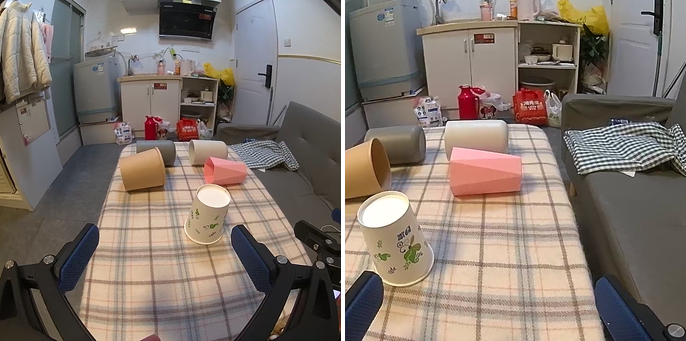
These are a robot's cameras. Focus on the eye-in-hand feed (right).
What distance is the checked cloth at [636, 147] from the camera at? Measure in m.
0.869 meters
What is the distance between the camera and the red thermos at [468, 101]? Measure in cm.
164.9 centimeters
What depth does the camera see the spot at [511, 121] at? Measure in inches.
77.4 inches
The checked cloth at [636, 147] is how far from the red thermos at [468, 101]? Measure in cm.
114.3 centimeters
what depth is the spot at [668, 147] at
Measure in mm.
868 millimeters
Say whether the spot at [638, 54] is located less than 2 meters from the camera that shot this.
yes
